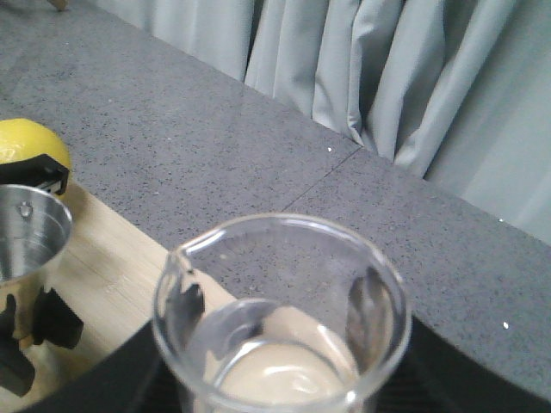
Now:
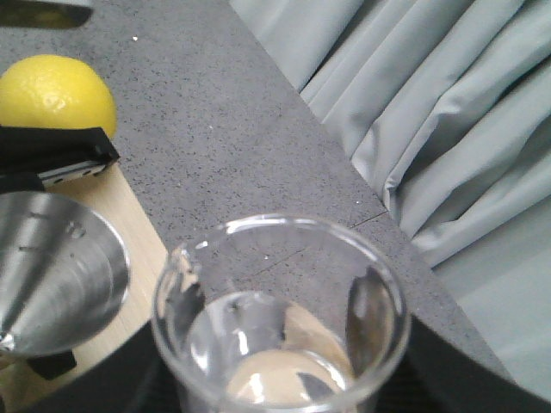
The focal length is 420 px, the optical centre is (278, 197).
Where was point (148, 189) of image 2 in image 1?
[129, 206]
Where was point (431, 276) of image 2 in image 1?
[424, 184]
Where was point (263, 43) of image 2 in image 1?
[194, 55]
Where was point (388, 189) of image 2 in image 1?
[353, 127]
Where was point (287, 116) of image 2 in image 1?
[237, 104]
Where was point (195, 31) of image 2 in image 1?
[128, 69]
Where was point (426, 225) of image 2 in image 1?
[400, 142]
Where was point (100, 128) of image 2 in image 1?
[46, 154]
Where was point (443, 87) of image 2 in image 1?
[352, 13]
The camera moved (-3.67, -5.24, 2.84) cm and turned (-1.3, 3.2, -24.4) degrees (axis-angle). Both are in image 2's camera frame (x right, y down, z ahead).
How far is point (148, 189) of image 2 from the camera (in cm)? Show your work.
Match in image 1: (129, 206)
Lens distortion: small
With the camera's turn undone = (129, 206) rotated by (1.3, -3.2, 24.4) degrees = (114, 128)
Parallax in y = 128 - 189 = -61 px
Pixels from centre = 128 - 197 = -69 px
Depth = (focal length · move down - pixels from centre · move ahead) / parallax = (420 · (-5.24) - (-69) · 2.84) / (-61) = (-2200.8 - (-195.96)) / (-61) = -2004.84 / (-61) = 32.9 cm
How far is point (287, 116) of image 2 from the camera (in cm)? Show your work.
Match in image 1: (237, 104)
Lens distortion: small
With the camera's turn undone = (237, 104) rotated by (1.3, -3.2, 24.4) degrees = (258, 80)
Parallax in y = 80 - 116 = -36 px
Pixels from centre = 80 - 197 = -117 px
Depth = (focal length · move down - pixels from centre · move ahead) / parallax = (420 · (-5.24) - (-117) · 2.84) / (-36) = (-2200.8 - (-332.28)) / (-36) = -1868.52 / (-36) = 51.9 cm
